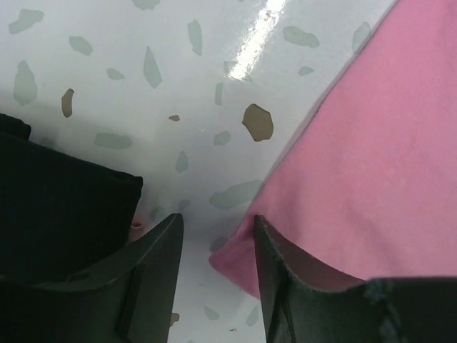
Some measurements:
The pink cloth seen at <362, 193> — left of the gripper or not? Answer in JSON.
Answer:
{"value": false}
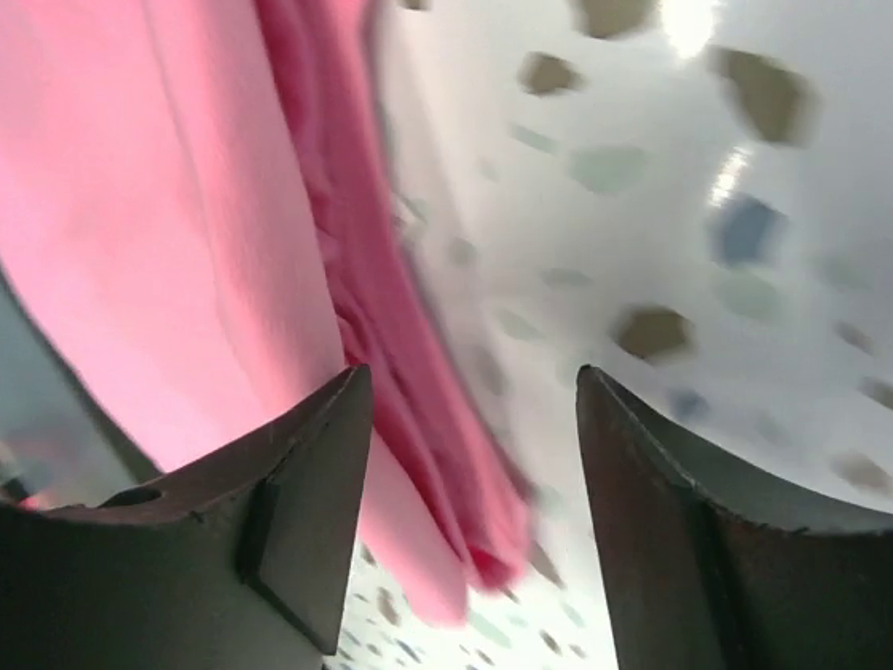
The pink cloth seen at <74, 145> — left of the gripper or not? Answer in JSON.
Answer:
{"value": true}
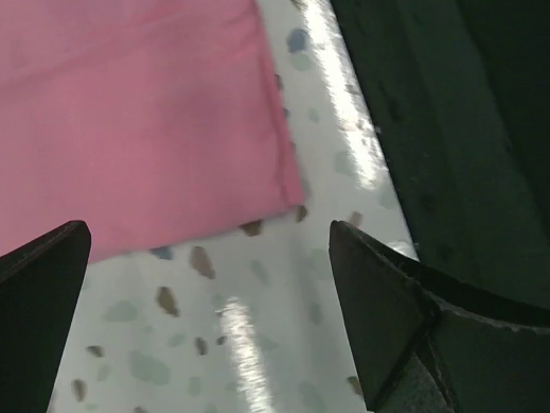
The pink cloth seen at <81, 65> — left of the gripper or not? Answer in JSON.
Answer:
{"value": true}
